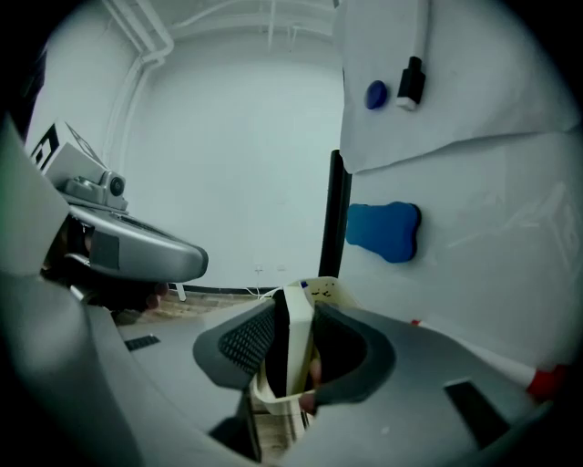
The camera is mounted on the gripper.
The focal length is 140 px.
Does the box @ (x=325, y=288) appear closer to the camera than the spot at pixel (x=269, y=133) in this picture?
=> yep
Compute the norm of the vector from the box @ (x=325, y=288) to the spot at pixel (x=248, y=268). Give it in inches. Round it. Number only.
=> 58
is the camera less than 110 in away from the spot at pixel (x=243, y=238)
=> yep
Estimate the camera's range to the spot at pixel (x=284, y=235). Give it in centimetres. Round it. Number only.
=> 147
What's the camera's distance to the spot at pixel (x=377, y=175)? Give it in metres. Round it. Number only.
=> 0.10
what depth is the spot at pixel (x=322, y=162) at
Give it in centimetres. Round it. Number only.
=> 135
